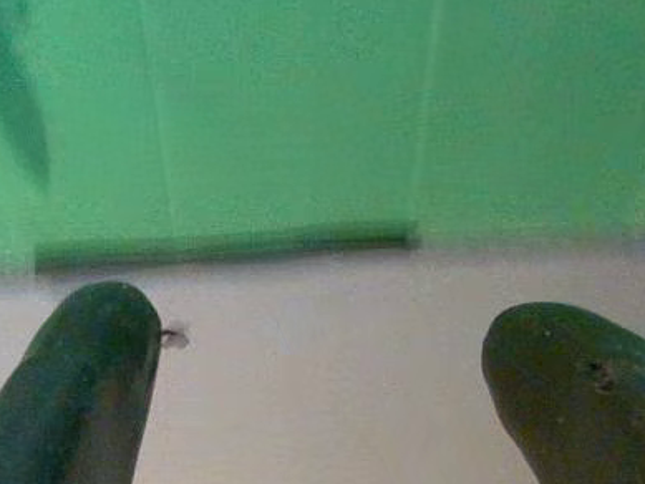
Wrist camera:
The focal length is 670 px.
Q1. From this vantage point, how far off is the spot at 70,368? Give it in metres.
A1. About 0.070 metres

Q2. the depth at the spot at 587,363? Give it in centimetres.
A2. About 7.9 centimetres

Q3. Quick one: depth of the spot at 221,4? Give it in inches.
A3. About 10.9 inches

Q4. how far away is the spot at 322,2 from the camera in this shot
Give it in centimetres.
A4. About 28.3 centimetres

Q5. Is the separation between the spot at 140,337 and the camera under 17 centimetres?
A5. Yes

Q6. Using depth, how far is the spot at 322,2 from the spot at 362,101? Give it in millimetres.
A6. About 49 millimetres

